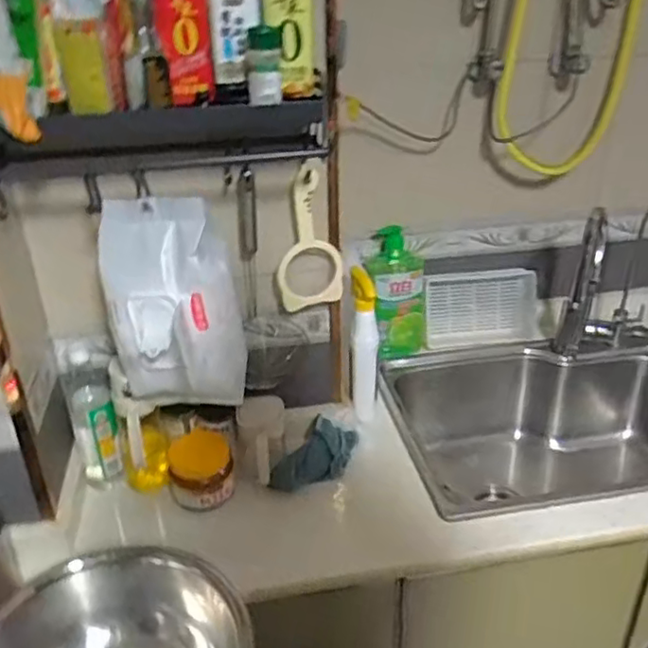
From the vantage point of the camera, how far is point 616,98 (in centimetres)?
112.7

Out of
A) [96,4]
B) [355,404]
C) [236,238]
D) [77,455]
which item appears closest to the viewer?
[96,4]

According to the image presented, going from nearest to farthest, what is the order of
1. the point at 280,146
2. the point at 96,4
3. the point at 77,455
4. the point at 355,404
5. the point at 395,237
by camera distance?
the point at 96,4
the point at 280,146
the point at 77,455
the point at 355,404
the point at 395,237

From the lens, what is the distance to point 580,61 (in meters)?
1.08

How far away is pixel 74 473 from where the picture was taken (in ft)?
3.19

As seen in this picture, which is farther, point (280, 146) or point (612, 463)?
point (612, 463)

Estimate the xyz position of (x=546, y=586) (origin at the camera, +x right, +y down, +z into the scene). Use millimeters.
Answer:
(309, 365, 912)

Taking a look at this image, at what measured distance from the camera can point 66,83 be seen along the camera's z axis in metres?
0.67

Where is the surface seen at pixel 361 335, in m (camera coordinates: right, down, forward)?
(0.061, 0.019, 1.051)

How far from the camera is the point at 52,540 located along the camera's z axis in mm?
856

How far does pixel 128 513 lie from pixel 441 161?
0.81 metres

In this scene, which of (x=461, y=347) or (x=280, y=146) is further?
(x=461, y=347)

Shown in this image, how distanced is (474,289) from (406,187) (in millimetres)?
243

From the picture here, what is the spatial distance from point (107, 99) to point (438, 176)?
71.5cm

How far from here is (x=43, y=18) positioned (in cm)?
64.3

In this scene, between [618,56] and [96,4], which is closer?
[96,4]

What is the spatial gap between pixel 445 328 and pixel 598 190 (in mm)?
402

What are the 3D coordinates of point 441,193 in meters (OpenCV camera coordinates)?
(0.229, -0.256, 1.273)

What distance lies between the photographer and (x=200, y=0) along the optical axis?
0.66m

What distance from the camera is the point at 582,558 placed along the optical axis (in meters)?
0.91

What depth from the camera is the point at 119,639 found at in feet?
2.33

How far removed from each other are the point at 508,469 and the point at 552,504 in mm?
482

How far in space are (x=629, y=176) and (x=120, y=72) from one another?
100.5 centimetres
